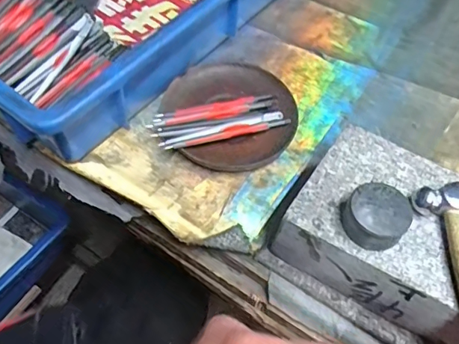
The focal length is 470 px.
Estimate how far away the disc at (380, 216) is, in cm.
29.0
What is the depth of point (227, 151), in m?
0.40
